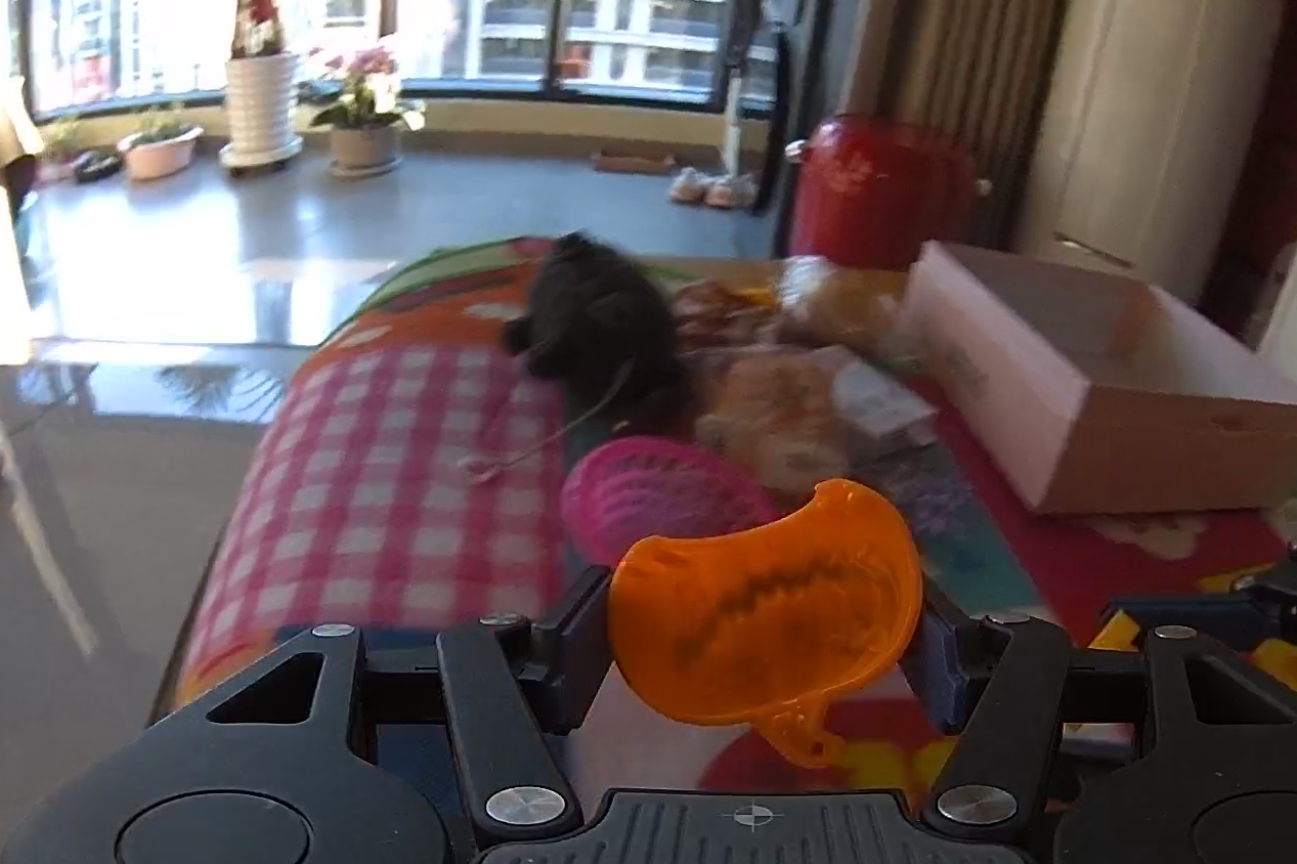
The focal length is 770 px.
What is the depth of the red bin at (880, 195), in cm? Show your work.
Real span ≈ 25.7 cm
Edge pixels: (797, 180), (970, 212)
Apparent span = √((970 - 797)² + (212 - 180)²) = 176 px
Depth = focal length · real span / apparent span = 770 · 25.7 / 176 = 112.4 cm
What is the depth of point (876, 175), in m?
1.019
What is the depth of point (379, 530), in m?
0.272
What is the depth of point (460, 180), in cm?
231.3
